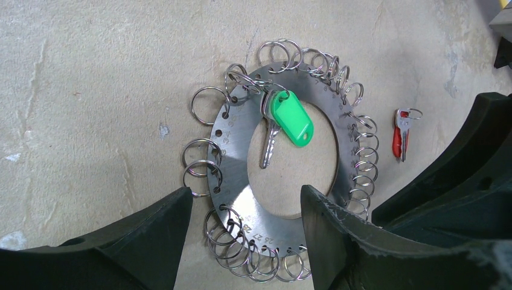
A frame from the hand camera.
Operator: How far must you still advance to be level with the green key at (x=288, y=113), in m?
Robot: 0.055 meters more.
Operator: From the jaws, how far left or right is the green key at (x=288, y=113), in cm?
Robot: Maybe 2.8 centimeters right.
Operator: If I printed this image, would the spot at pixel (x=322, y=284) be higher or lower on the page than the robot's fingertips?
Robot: In the image, the spot at pixel (x=322, y=284) appears lower than the robot's fingertips.
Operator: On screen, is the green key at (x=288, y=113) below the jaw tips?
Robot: No.
